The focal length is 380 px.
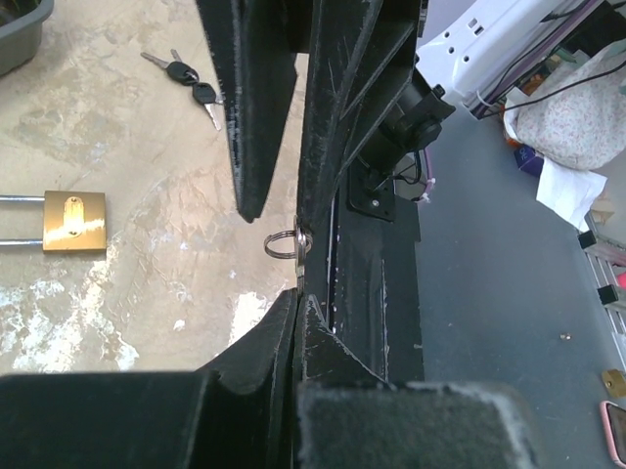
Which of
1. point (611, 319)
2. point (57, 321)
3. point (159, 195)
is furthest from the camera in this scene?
point (611, 319)

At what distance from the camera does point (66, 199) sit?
1.062 ft

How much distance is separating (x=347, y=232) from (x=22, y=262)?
0.318 m

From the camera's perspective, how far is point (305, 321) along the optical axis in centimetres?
10.8

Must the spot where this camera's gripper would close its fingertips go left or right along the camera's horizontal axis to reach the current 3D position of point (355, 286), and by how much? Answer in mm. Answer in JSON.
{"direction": "right", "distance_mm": 49}

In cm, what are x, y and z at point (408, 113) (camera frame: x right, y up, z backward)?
(10.0, 13.9, -42.8)

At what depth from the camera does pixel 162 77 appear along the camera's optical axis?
0.456 metres

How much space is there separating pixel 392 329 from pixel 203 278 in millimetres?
210

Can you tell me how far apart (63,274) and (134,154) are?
0.142m

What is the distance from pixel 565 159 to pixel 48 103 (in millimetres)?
806

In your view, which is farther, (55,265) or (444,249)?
(444,249)

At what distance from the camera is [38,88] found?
0.376m

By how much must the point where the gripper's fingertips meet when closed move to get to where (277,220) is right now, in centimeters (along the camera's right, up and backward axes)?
(-3.9, 4.4, -28.4)

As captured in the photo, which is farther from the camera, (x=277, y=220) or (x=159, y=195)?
(x=277, y=220)

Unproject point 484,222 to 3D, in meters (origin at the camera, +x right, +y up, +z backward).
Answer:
(0.262, 0.024, -0.602)

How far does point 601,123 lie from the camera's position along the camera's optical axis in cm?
70.6

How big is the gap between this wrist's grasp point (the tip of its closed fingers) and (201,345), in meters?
0.217

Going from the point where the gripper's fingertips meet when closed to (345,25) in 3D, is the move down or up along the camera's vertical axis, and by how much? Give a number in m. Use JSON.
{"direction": "up", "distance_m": 0.081}

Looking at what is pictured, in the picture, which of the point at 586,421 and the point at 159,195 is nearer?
the point at 159,195

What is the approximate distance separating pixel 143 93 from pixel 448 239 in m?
0.433

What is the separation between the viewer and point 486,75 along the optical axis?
1.350 ft

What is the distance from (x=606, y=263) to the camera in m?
0.731

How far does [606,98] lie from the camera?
0.699 m

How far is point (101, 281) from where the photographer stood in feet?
1.046

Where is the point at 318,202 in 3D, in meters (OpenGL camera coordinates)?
(0.000, 0.011, -0.122)

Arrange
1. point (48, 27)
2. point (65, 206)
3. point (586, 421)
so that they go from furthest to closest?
1. point (586, 421)
2. point (48, 27)
3. point (65, 206)

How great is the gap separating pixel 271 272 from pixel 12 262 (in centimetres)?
21.7
